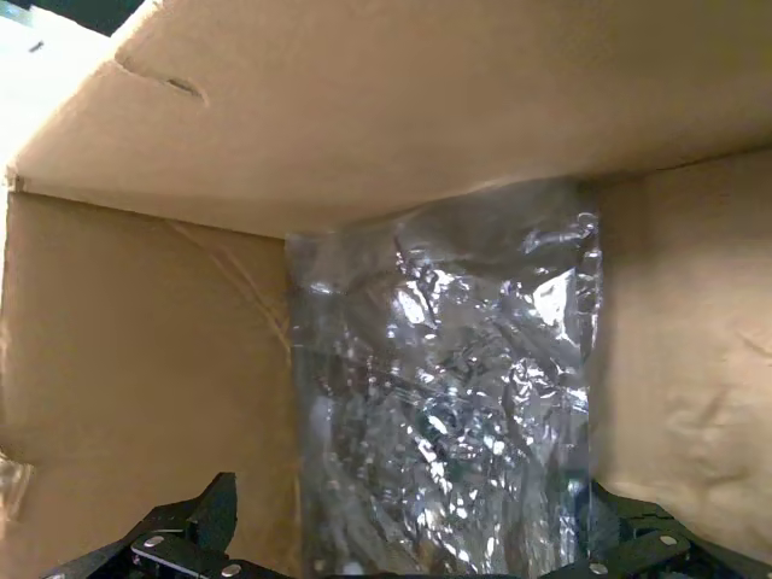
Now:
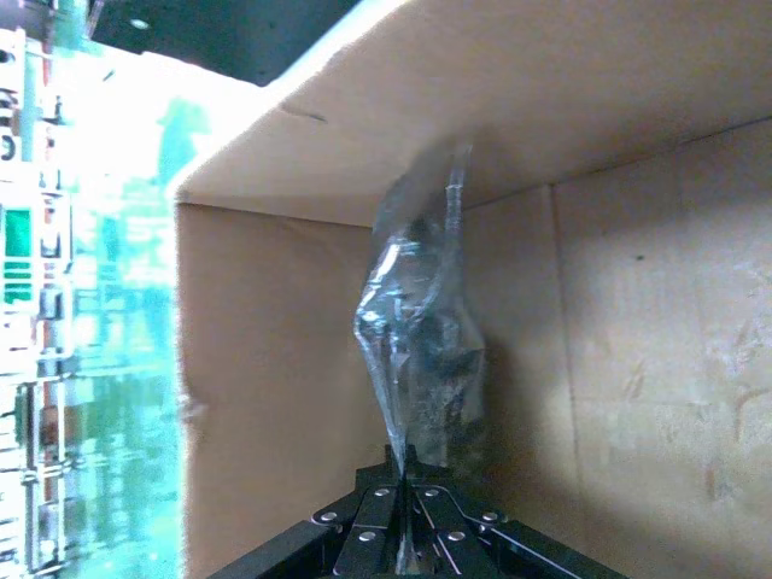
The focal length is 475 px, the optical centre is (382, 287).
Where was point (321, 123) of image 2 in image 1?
[187, 94]
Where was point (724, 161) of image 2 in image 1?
[701, 195]
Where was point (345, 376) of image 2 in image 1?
[240, 421]
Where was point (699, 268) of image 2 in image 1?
[666, 321]
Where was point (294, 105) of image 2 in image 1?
[138, 60]
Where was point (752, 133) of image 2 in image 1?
[735, 164]
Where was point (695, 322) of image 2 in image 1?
[658, 387]
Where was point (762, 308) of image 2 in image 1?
[740, 377]
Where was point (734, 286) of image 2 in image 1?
[707, 347]
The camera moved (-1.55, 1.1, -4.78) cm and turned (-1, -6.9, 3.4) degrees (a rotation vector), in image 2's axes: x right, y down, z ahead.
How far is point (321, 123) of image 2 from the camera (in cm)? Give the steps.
Same point in image 1: (187, 94)
Lens distortion: small
Without the rotation = (187, 94) rotated by (1, 6.9, -3.4) degrees = (239, 102)
Parallax in x = 239 - 321 = -82 px
Pixels from centre = 239 - 382 = -143 px
Depth = (focal length * move right - pixels from centre * move ahead) / parallax = (475 * (-1.55) - (-143) * (-4.78)) / (-82) = (-736.25 - 683.54) / (-82) = -1419.79 / (-82) = 17.3 cm
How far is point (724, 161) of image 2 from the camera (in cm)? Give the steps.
Same point in image 1: (701, 195)
Lens distortion: small
Without the rotation = (701, 195) rotated by (1, 6.9, -3.4) degrees = (786, 155)
Parallax in x = 786 - 724 = 62 px
Pixels from centre = 786 - 382 = 404 px
Depth = (focal length * move right - pixels from centre * move ahead) / parallax = (475 * (-1.55) - 404 * (-4.78)) / 62 = (-736.25 - (-1931.12)) / 62 = 1194.87 / 62 = 19.3 cm
